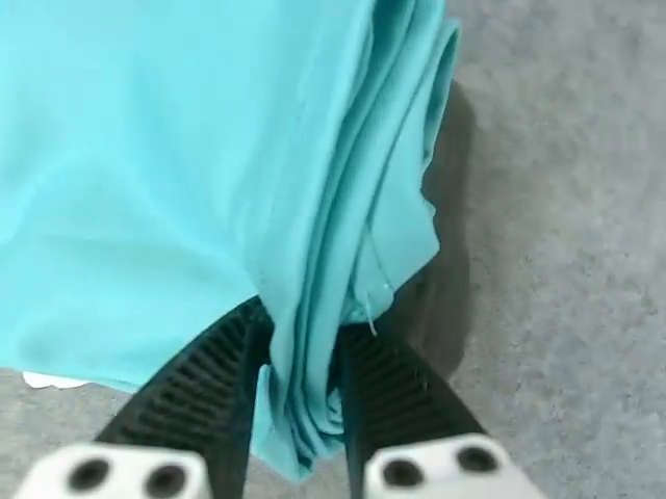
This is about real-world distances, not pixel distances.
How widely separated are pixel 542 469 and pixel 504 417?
0.040m

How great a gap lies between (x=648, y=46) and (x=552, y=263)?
10.5cm

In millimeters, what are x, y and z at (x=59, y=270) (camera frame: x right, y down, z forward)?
(-100, 10, 178)

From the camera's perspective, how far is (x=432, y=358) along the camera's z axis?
0.234 meters

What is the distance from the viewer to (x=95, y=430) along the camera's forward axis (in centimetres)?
22.8

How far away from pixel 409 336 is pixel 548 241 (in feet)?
0.262

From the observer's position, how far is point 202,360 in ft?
0.338

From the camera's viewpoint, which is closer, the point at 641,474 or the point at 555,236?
the point at 555,236

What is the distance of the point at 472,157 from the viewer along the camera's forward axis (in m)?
0.214

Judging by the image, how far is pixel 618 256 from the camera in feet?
0.751

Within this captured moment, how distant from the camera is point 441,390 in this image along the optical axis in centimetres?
9.6

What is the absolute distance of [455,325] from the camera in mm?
231

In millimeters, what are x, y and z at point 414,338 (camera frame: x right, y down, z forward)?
(43, 46, 230)

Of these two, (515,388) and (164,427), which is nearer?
(164,427)

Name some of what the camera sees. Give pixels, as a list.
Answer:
- teal shirt [157,156]

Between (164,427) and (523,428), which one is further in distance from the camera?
(523,428)

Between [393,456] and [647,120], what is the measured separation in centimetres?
21.5

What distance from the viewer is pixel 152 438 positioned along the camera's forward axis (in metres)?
0.082
